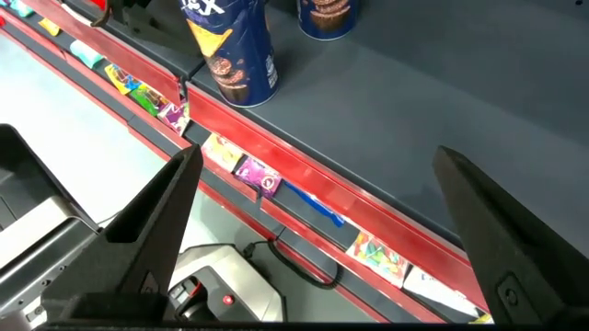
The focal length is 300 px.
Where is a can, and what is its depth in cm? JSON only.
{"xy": [227, 26], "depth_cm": 21.1}
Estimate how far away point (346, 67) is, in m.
0.32
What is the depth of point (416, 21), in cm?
34.2
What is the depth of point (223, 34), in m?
0.22
